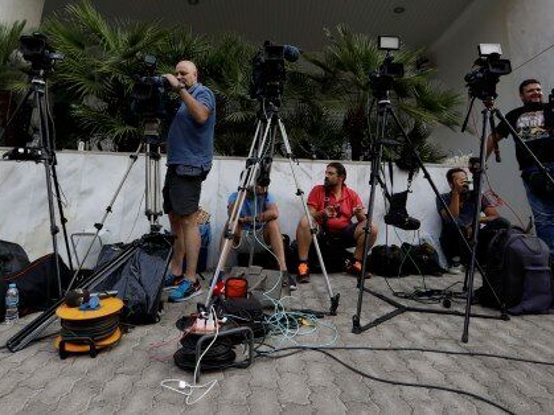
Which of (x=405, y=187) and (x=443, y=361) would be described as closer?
(x=443, y=361)

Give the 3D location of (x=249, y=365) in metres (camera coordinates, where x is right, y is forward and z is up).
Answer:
(-0.13, 1.60, -0.73)

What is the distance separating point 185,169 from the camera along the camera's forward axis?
2.72 m

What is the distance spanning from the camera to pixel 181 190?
108 inches

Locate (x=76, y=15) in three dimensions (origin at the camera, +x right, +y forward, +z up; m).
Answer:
(-2.54, 4.24, 2.42)

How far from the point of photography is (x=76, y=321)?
1715 millimetres

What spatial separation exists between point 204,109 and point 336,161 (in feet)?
7.17

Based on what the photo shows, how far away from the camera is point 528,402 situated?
1376mm

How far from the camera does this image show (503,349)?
1.90 meters

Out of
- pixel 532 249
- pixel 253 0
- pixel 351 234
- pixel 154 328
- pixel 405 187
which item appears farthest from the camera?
pixel 253 0

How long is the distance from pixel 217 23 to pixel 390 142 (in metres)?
6.06

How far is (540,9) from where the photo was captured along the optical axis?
468cm

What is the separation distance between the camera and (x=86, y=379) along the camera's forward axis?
1.47 m

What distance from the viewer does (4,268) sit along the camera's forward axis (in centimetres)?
246

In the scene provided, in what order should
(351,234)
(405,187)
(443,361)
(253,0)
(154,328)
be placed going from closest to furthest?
1. (443,361)
2. (154,328)
3. (351,234)
4. (405,187)
5. (253,0)

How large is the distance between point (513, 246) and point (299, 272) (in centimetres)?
179

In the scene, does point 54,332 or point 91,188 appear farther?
point 91,188

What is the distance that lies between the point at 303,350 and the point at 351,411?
21.5 inches

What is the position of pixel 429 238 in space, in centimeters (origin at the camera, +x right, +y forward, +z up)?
(191, 448, -39)

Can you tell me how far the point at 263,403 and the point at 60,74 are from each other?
4.47m

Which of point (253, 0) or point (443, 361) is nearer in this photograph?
point (443, 361)

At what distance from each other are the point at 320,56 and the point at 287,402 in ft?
16.4

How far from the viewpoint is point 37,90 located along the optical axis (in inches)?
90.4
